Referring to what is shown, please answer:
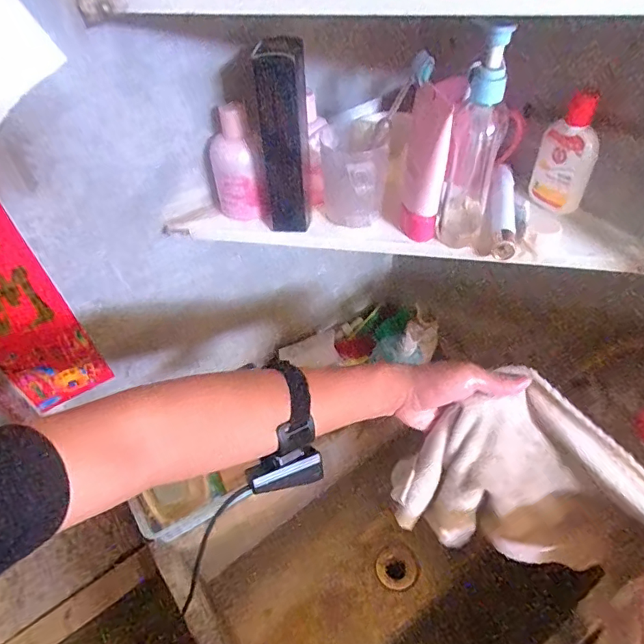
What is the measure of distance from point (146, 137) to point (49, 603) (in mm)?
1289

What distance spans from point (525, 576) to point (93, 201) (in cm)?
83.7

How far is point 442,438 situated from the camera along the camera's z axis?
0.491 metres

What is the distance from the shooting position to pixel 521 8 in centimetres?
34.1

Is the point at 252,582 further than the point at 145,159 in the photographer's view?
Yes

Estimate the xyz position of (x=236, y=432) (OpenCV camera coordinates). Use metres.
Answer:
(-0.070, 0.090, 0.398)

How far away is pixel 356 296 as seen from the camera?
0.923 meters

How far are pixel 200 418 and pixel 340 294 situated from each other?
0.532 metres

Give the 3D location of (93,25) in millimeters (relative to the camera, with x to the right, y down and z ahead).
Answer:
(-186, -242, 395)

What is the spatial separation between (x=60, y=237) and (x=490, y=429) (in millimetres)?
474

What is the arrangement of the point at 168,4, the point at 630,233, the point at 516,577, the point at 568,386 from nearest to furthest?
the point at 168,4, the point at 630,233, the point at 568,386, the point at 516,577

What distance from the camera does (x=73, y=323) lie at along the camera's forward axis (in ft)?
1.882

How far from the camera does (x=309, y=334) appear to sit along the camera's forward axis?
87.8 cm

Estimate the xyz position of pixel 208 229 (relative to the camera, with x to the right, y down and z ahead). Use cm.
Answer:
(-13.0, -10.6, 55.7)

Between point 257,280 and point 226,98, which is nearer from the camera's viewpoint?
point 226,98

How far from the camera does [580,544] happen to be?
1.819 ft

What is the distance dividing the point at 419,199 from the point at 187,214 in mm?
270

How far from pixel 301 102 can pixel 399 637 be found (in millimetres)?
810

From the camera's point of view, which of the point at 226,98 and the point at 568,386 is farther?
the point at 568,386

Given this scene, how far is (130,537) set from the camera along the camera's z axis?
1368 mm

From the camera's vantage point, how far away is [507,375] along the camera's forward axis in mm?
460

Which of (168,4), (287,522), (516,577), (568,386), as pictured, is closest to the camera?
(168,4)

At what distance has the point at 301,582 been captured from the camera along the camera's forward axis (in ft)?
2.797
